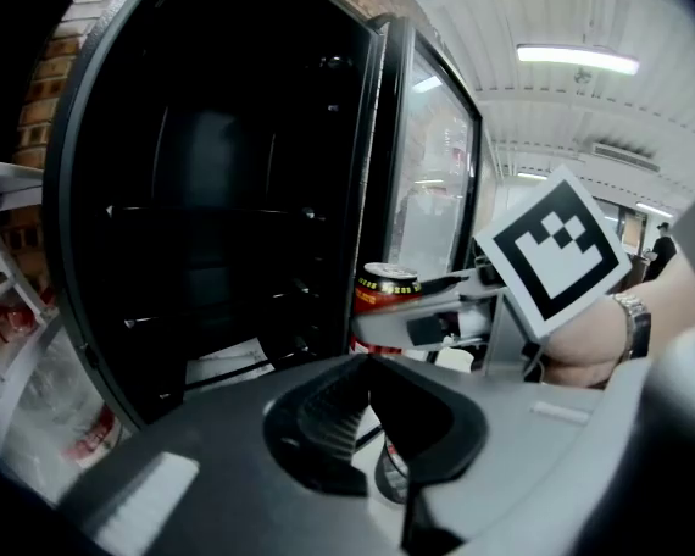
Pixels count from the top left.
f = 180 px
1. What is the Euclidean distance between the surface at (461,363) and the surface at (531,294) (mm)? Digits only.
1071
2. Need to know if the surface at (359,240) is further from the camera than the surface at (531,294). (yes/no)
yes
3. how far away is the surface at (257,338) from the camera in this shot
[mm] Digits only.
552
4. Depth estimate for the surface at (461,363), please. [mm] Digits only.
865
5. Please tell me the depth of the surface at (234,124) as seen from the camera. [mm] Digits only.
332
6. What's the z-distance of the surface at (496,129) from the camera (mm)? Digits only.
2122
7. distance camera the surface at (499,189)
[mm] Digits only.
3464
